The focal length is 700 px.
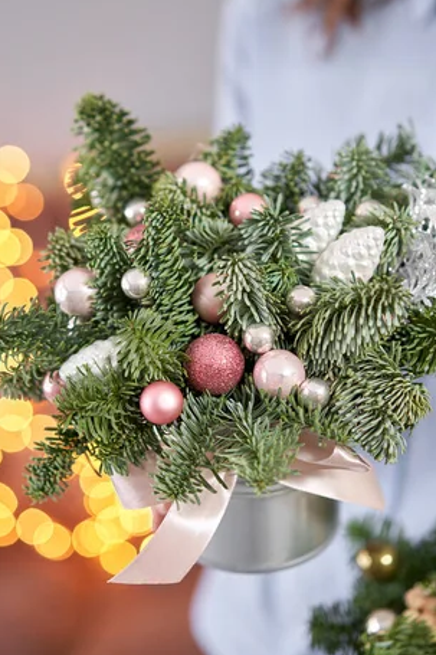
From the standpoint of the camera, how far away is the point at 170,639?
1.24m

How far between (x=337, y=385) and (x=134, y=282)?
0.15m

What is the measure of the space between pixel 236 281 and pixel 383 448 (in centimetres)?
14

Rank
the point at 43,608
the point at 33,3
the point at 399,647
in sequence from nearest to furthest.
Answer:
the point at 399,647
the point at 33,3
the point at 43,608

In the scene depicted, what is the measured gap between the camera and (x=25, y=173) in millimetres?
1262

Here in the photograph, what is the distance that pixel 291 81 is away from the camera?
88 centimetres

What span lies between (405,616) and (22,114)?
0.99 m

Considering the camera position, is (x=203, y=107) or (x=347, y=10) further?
(x=203, y=107)

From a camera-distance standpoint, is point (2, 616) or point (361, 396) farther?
point (2, 616)

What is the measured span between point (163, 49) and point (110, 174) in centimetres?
73

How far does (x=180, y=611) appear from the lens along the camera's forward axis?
129 cm

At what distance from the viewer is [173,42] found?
1.19 m

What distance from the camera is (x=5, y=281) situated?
130cm

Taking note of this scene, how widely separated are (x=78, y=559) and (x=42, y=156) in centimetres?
78

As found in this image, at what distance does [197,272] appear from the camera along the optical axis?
0.47 meters

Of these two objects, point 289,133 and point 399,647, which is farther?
point 289,133

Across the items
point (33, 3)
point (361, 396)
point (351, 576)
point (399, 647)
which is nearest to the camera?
point (361, 396)

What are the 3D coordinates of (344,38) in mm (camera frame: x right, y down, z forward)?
(157, -359, 848)

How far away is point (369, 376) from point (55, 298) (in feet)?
0.77

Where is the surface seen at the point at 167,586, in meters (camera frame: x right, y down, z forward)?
(-0.09, 0.48, 1.32)

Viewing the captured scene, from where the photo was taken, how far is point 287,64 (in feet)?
2.93

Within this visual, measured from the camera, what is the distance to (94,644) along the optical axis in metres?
1.24

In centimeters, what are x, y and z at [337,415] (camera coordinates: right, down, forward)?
(8, 6, 44)
